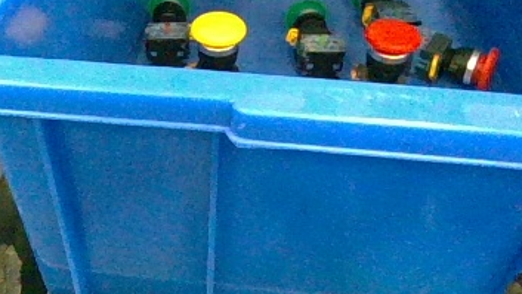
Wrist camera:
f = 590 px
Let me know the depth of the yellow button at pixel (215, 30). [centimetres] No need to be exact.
44
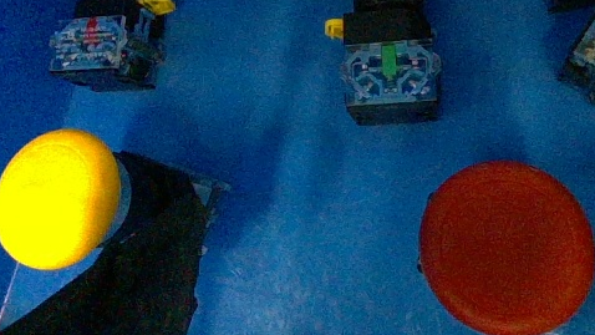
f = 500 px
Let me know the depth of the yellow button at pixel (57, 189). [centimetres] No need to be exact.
13
